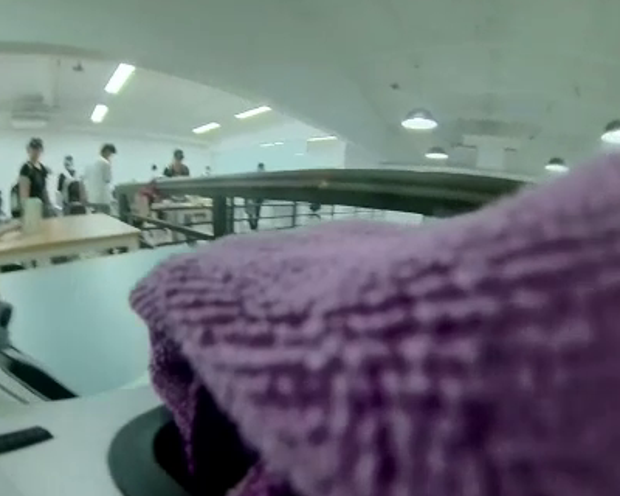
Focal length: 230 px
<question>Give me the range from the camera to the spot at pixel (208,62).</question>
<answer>about 1.93m</answer>
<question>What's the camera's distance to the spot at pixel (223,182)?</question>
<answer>about 0.73m</answer>
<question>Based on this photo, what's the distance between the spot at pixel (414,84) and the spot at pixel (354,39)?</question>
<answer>about 1.43m</answer>
